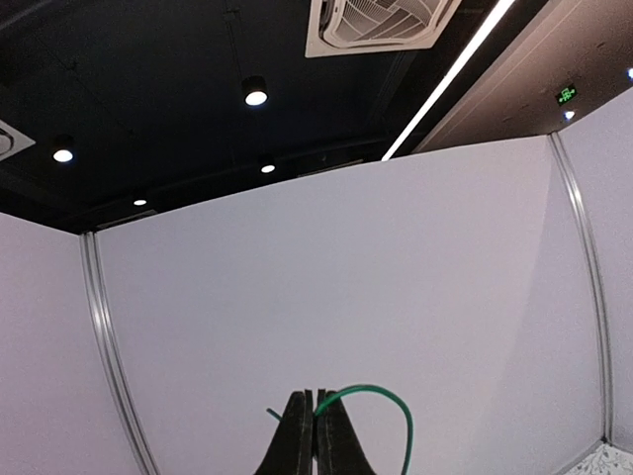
Tell me the distance between the camera and pixel x=320, y=282. Use m.
0.65m.

Which sits in front relative to the camera, pixel x=405, y=73 or pixel x=255, y=413?
Pixel x=255, y=413.

Work out how far pixel x=288, y=103 is from the camera's viewpoint. Use m.
3.29m.

Pixel x=45, y=179 vs pixel x=300, y=432, which is nearer the lens?
Pixel x=300, y=432.

Can you tell how far pixel x=122, y=140 is from the camera (m)?
3.06m.

